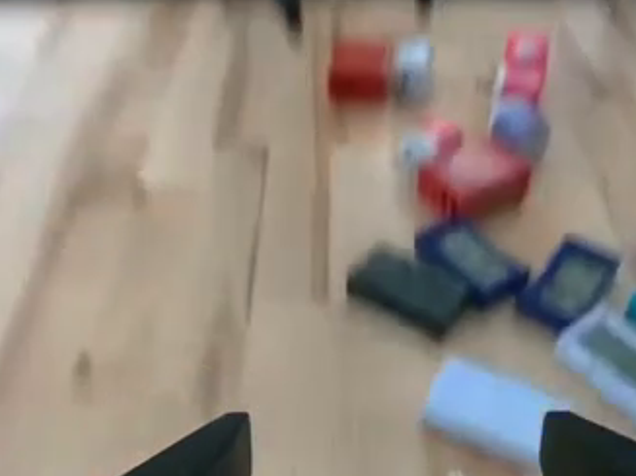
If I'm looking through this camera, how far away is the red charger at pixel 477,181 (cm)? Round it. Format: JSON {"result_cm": 38}
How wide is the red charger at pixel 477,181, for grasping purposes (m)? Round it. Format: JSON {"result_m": 0.07}
